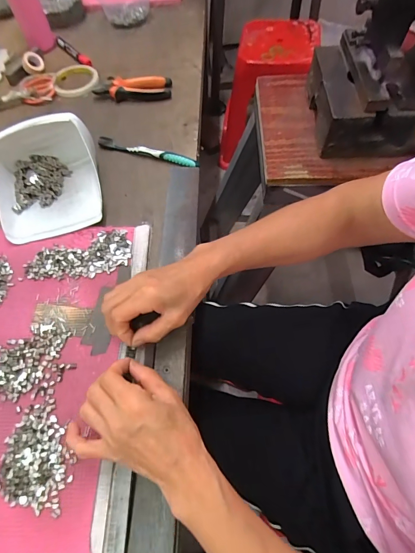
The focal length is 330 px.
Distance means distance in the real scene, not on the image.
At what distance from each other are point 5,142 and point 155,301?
0.354m

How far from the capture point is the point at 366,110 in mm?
519

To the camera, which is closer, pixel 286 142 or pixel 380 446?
pixel 380 446

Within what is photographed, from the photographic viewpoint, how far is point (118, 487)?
0.314 meters

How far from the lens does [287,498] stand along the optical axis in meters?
0.495

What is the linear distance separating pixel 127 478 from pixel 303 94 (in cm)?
71.8

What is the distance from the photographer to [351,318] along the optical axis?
0.571 metres

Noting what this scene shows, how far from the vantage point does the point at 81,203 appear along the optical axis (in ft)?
1.572

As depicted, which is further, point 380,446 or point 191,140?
point 191,140

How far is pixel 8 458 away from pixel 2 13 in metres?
1.043

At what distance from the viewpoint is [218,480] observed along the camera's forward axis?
28.1 centimetres

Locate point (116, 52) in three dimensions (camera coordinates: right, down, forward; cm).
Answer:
(-22.5, -55.1, 78.2)

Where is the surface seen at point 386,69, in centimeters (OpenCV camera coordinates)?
(25.5, -29.8, 49.2)

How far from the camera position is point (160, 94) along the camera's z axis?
61.6 cm

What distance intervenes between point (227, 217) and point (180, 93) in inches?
21.53

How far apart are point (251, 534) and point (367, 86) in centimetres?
61.9

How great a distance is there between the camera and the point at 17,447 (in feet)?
1.092

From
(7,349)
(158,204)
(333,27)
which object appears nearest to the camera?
(7,349)

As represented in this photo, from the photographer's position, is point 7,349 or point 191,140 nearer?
point 7,349

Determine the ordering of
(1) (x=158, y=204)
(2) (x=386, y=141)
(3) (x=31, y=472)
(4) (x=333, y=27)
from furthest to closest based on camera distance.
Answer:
(4) (x=333, y=27) → (2) (x=386, y=141) → (1) (x=158, y=204) → (3) (x=31, y=472)

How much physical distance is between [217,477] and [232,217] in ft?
3.084

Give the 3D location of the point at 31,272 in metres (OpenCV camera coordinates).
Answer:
(-0.242, -0.007, 0.433)

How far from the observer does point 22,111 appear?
62.8 centimetres
